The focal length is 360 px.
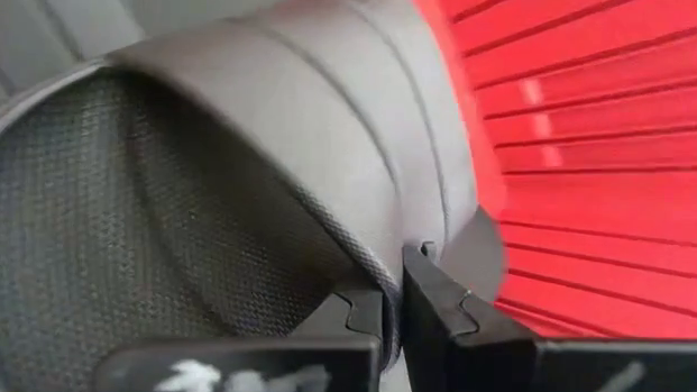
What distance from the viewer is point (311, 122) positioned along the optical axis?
8.7 cm

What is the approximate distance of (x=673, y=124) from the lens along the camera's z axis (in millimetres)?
255

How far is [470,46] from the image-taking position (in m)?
0.326

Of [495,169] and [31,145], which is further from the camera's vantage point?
[495,169]

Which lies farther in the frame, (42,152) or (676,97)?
(676,97)

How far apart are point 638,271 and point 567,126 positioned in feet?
0.417

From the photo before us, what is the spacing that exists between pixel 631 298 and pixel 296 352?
0.291m

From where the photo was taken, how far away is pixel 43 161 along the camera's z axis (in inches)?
3.71

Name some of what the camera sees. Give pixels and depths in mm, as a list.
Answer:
- grasped slide [216, 188]: 117 mm

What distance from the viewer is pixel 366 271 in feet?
0.265

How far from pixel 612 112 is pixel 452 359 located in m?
0.306

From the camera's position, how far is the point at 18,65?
135 mm

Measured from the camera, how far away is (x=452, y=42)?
33.2 cm

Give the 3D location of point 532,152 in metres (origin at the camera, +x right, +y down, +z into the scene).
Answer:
(0.174, -0.041, 0.338)

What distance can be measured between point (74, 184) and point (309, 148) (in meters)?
0.069

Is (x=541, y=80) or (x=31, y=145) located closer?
(x=31, y=145)

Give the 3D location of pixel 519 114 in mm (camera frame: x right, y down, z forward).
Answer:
(157, -75, 330)

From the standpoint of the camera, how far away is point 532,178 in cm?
34.6
